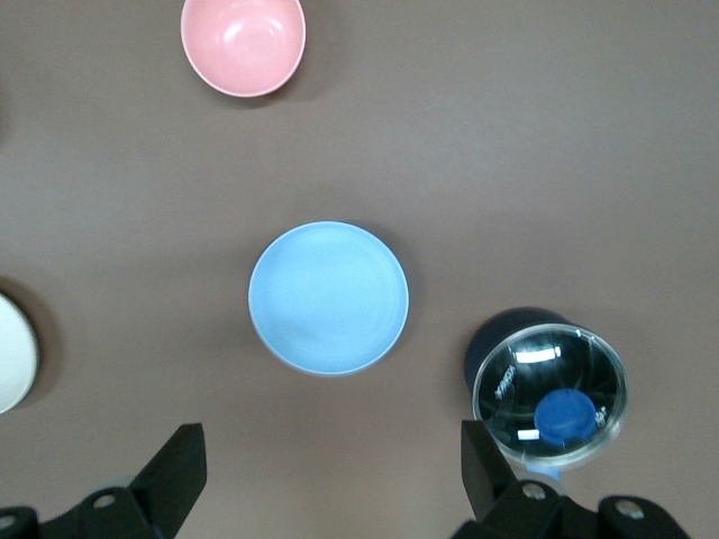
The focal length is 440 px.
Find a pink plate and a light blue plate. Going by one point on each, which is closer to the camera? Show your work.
Pink plate: at (243, 45), depth ~ 50.6 cm
Light blue plate: at (328, 285), depth ~ 55.9 cm
Comparison: 50.6 < 55.9
Closer to the camera: pink plate
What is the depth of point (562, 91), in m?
0.504
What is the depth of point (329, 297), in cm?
56.1
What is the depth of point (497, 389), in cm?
47.8
